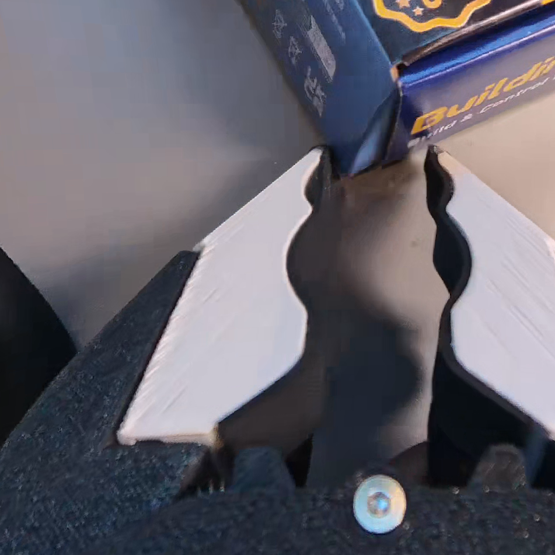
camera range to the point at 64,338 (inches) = 6.1
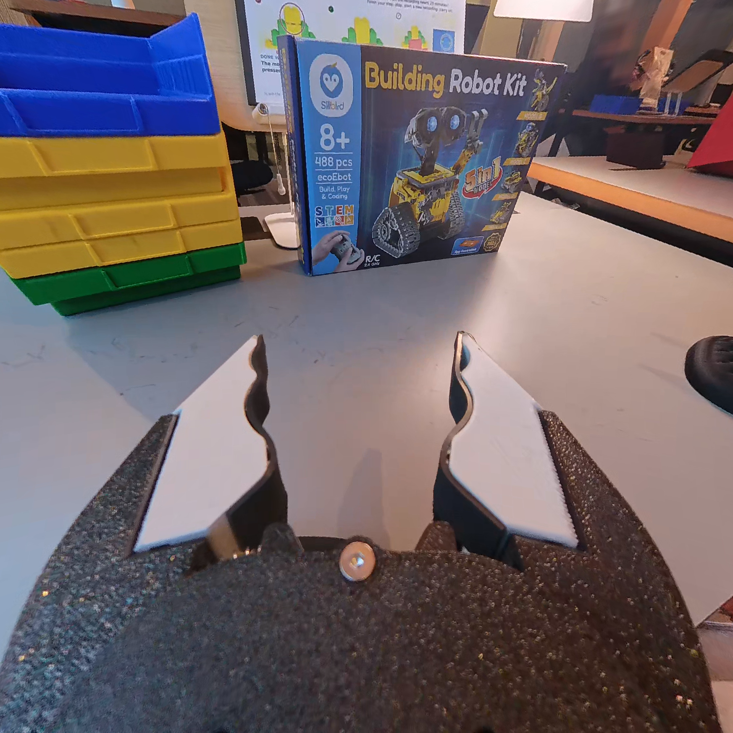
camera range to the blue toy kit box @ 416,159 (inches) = 14.1
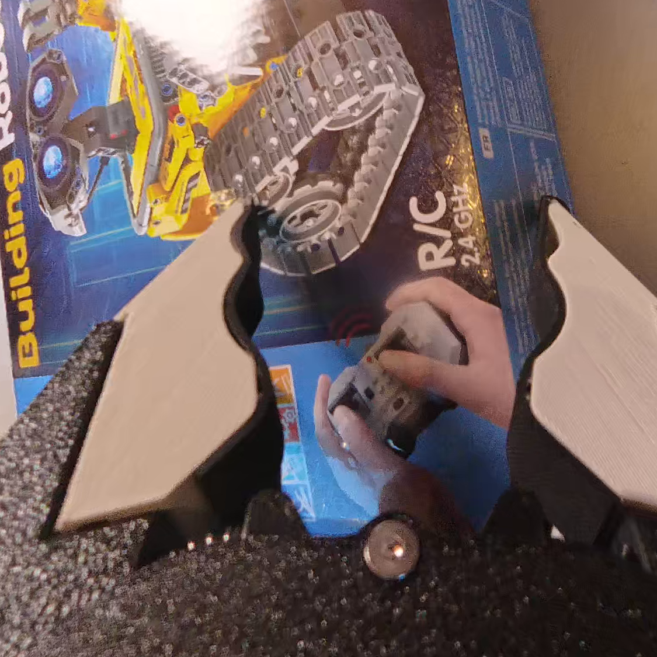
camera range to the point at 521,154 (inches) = 5.1
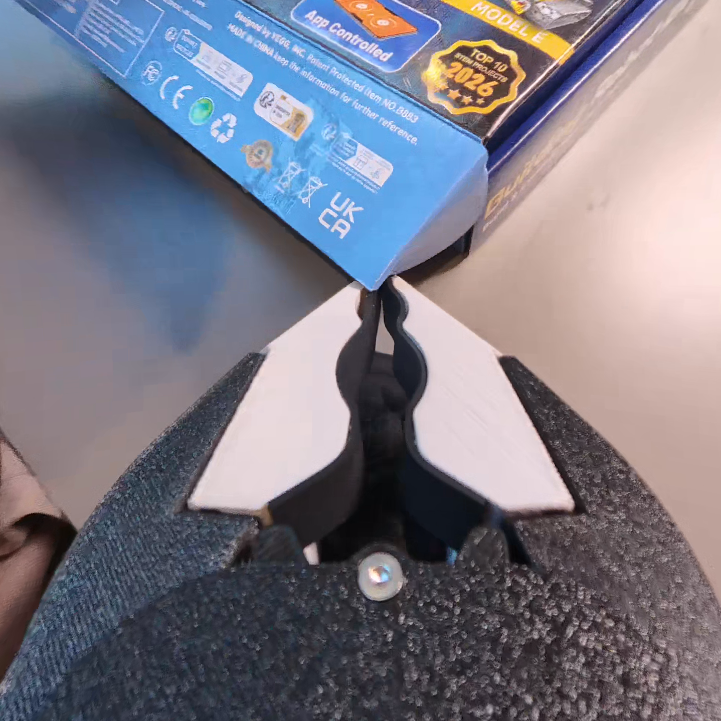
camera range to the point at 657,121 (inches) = 6.9
